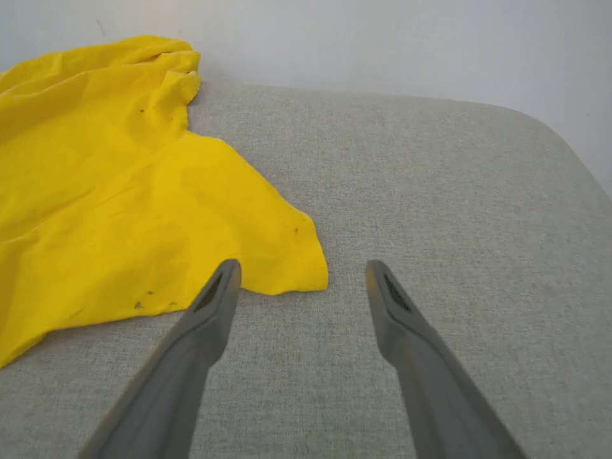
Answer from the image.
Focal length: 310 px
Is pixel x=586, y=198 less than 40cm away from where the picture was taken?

yes

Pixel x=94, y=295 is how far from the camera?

15.4cm

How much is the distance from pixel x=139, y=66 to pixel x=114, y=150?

12.5cm

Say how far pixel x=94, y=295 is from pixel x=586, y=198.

36.7cm

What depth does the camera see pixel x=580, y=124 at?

50.7cm

